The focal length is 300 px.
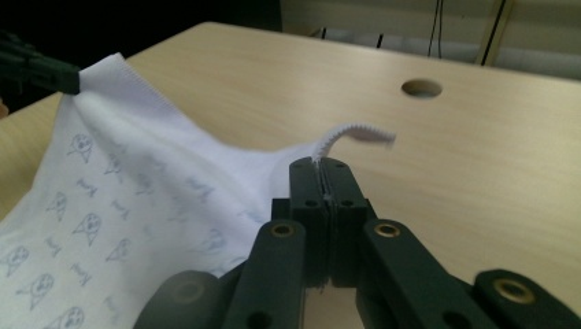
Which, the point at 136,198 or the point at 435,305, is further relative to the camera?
the point at 136,198

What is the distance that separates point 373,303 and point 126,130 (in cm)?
25.0

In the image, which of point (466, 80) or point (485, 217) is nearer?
point (485, 217)

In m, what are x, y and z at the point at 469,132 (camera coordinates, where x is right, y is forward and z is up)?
(0.192, 0.317, 0.034)

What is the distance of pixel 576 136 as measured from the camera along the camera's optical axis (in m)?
0.29

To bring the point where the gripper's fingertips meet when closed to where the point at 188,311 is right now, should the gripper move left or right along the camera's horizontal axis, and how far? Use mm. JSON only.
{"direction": "left", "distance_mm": 26}

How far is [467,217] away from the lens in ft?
0.81

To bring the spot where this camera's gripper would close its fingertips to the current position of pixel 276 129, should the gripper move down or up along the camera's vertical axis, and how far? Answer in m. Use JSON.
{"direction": "up", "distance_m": 0.049}

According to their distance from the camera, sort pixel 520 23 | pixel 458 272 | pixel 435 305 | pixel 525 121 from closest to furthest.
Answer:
pixel 435 305 → pixel 458 272 → pixel 525 121 → pixel 520 23

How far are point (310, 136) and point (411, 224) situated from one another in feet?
0.50

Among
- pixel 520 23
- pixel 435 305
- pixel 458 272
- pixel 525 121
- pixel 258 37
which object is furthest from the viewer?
pixel 520 23

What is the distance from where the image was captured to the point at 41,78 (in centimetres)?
28.3

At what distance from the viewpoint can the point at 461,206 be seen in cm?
25.5

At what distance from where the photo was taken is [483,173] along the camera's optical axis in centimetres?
27.6

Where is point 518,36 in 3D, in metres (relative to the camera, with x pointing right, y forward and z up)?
(0.935, 1.208, 0.523)

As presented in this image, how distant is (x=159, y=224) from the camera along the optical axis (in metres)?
0.23

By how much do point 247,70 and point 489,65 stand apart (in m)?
1.32

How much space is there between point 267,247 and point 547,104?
0.41 metres

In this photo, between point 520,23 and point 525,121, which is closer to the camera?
point 525,121

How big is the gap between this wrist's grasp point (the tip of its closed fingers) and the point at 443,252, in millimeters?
171

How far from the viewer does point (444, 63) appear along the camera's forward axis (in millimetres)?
422

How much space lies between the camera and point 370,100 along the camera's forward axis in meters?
0.38

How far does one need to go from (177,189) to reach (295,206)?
170 millimetres

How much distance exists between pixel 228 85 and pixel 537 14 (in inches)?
51.86

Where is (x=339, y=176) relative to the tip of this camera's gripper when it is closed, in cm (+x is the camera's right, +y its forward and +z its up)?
(0.7, -1.4, 0.3)

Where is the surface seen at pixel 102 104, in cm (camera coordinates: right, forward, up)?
(-17.5, 27.6, 5.5)

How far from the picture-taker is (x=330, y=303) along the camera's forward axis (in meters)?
0.22
